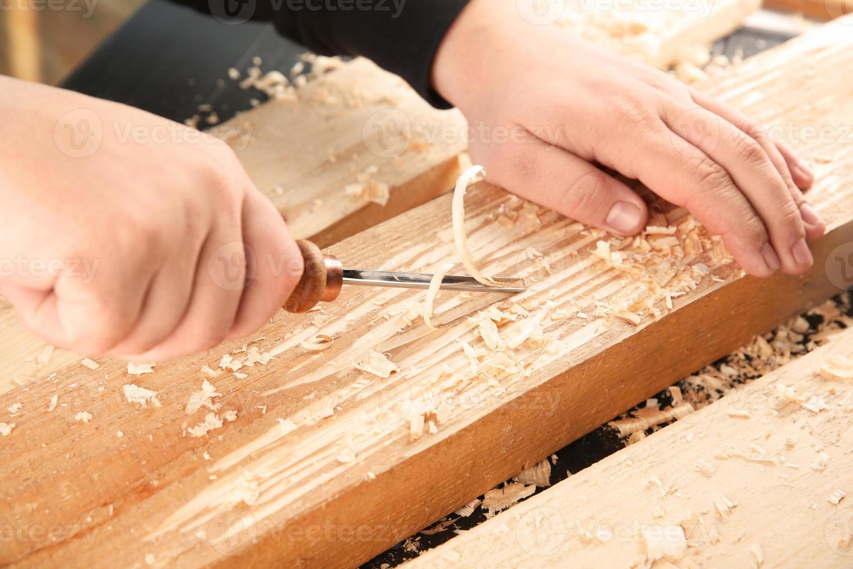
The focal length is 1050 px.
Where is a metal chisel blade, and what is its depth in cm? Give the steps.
Pixel: (424, 281)
Edge pixels: (344, 276), (524, 287)
Span in pixels = √((524 − 344)² + (287 − 276)²) = 180 px
True span ≈ 8.9 cm
Depth = focal length × true span / span in pixels = 1050 × 8.9 / 180 = 51.9 cm
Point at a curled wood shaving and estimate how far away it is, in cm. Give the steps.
Pixel: (461, 225)
Edge pixels: (462, 173), (477, 281)
Span in pixels = √((477 − 462)² + (281 − 173)²) = 109 px
True span ≈ 5.5 cm
Depth = focal length × true span / span in pixels = 1050 × 5.5 / 109 = 53.0 cm
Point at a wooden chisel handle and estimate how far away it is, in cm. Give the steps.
Pixel: (315, 279)
Edge pixels: (304, 312), (323, 254)
Span in pixels = √((323 − 304)² + (312 − 254)²) = 61 px
True span ≈ 2.7 cm
Depth = focal length × true span / span in pixels = 1050 × 2.7 / 61 = 46.5 cm
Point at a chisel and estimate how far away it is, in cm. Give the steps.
Pixel: (335, 276)
Edge pixels: (299, 279), (523, 287)
Span in pixels = √((523 − 299)² + (287 − 279)²) = 224 px
True span ≈ 10.0 cm
Depth = focal length × true span / span in pixels = 1050 × 10.0 / 224 = 46.9 cm
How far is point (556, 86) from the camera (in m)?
0.593
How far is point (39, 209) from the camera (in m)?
0.403
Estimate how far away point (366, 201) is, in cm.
65.2
